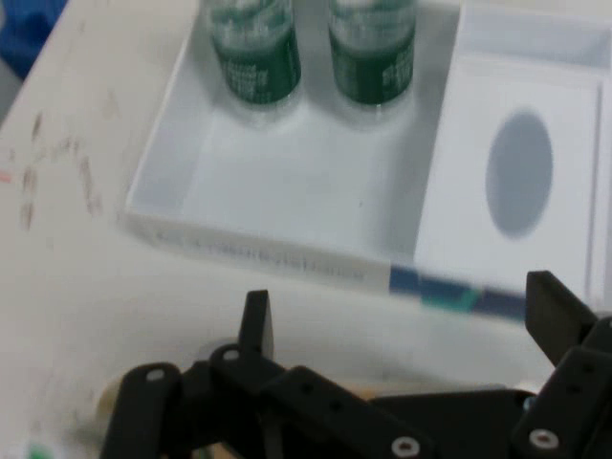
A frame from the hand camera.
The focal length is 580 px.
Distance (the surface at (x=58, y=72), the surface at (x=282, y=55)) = 25 cm
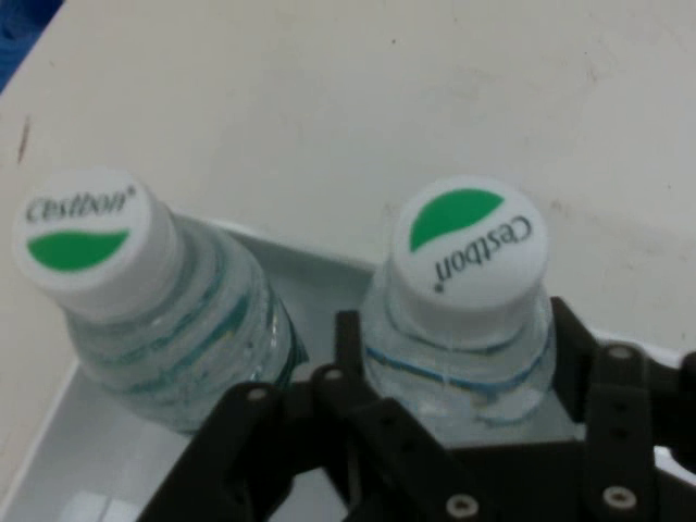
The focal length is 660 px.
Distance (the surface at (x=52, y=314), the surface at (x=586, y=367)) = 28 cm
